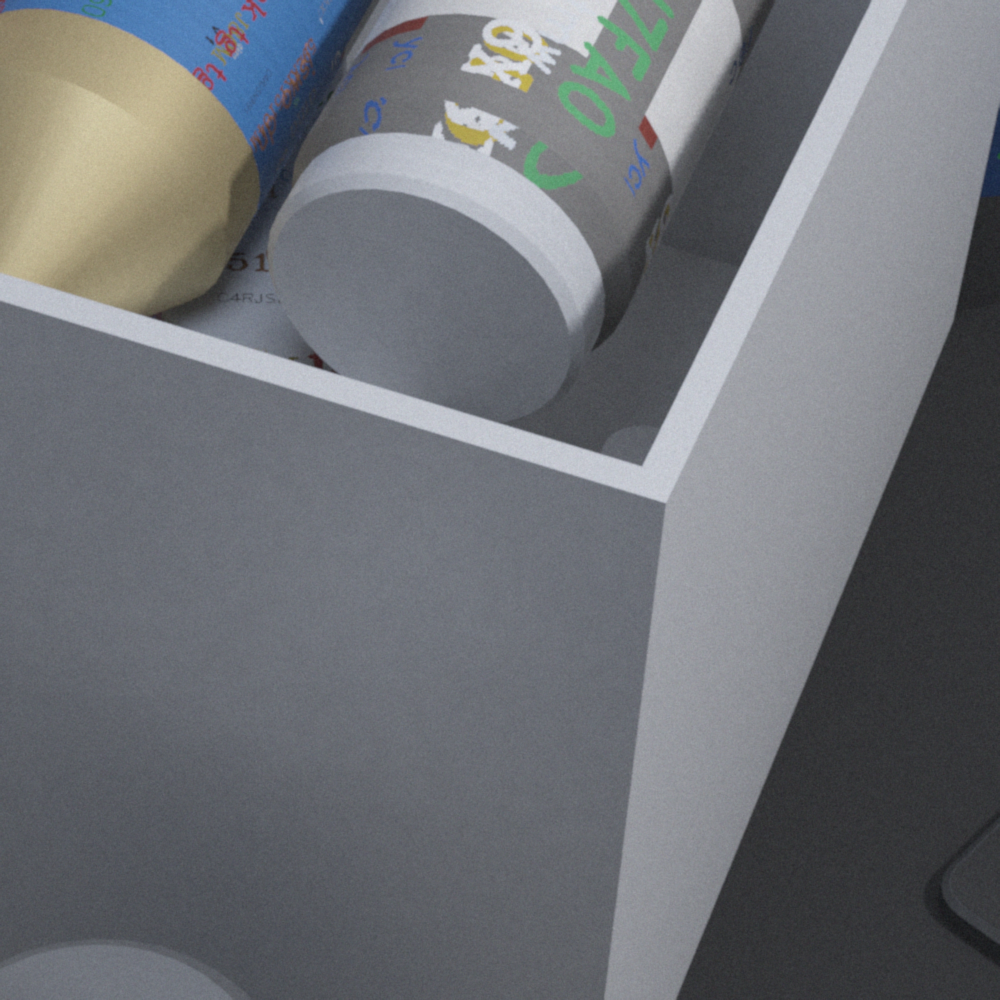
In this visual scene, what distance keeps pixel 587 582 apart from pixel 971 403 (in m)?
0.336

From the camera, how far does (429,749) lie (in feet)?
1.657

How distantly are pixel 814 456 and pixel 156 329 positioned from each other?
0.178 m

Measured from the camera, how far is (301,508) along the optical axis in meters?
0.474

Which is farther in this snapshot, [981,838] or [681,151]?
[981,838]

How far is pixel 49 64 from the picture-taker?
21.96 inches

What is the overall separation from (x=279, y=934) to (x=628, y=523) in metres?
0.150

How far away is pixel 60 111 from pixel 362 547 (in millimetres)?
128

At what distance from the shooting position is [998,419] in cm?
77.3

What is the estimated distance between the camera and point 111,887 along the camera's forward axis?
0.572m

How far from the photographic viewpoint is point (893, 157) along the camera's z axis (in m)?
0.577

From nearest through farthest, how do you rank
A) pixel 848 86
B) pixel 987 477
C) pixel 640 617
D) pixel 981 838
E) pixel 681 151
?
pixel 640 617 → pixel 848 86 → pixel 681 151 → pixel 981 838 → pixel 987 477

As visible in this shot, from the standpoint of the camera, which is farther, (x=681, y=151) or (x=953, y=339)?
(x=953, y=339)

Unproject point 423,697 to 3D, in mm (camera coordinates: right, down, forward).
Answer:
(-13, 33, 496)

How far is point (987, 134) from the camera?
29.10 inches

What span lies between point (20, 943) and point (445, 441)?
0.198 meters

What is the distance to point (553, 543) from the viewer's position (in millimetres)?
458

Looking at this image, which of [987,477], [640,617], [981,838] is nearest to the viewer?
[640,617]

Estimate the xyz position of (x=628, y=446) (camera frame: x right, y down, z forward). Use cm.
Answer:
(3.2, -1.3, 73.8)

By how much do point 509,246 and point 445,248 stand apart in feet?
0.043

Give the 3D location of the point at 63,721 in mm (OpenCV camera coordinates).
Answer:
(-79, 40, 539)

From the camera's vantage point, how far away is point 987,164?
76.5cm

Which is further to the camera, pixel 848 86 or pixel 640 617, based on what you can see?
pixel 848 86
